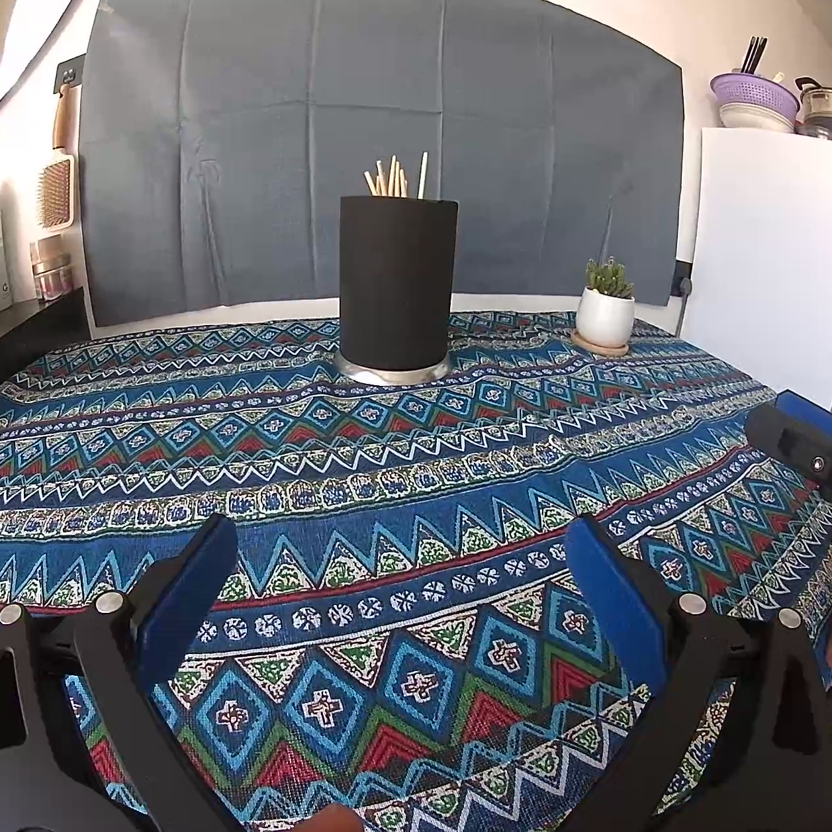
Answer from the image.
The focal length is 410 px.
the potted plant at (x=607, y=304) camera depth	0.45 meters.
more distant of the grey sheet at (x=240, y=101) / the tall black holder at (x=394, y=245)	The grey sheet.
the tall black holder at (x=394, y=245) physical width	0.10 meters.
